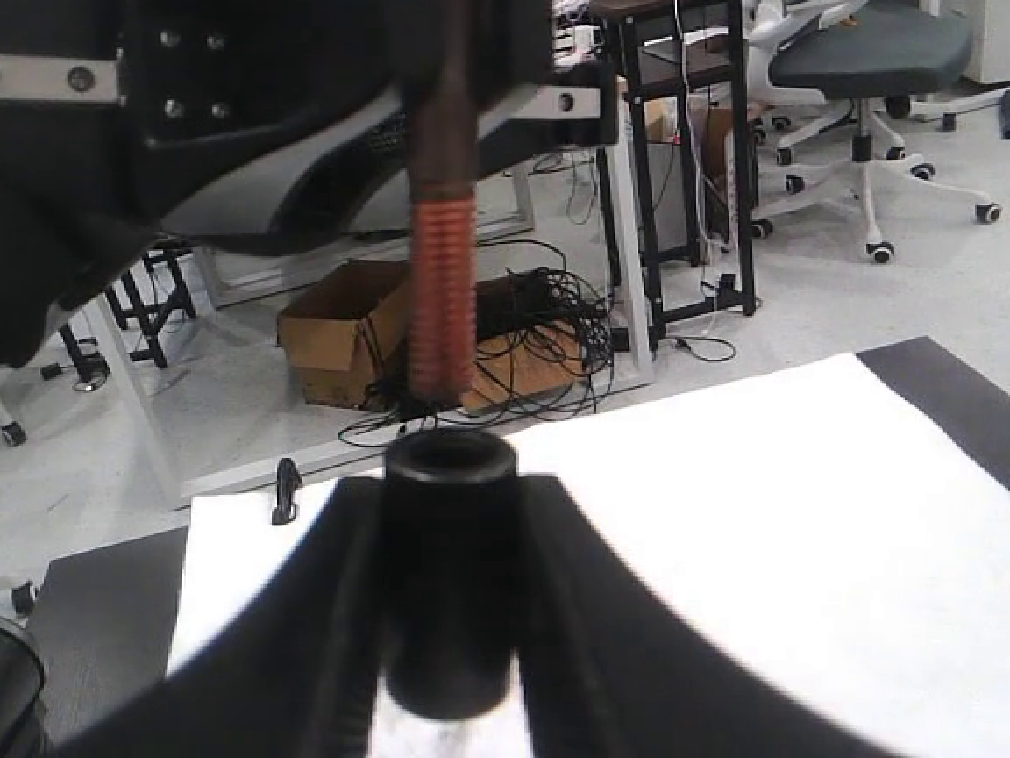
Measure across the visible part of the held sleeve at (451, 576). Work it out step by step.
True size ~ 3.6 cm
Edge pixels: (451, 429), (451, 722)
Size in the image = 722 - 429 = 293 px
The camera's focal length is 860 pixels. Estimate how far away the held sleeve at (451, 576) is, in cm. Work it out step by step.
Distance = focal length * true size / size in the image = 860 * 3.6 / 293 = 10.6 cm
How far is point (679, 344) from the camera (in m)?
2.200
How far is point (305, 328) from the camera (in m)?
2.178
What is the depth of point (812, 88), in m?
2.376
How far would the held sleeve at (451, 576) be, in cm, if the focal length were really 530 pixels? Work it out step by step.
Distance = focal length * true size / size in the image = 530 * 3.6 / 293 = 6.5 cm
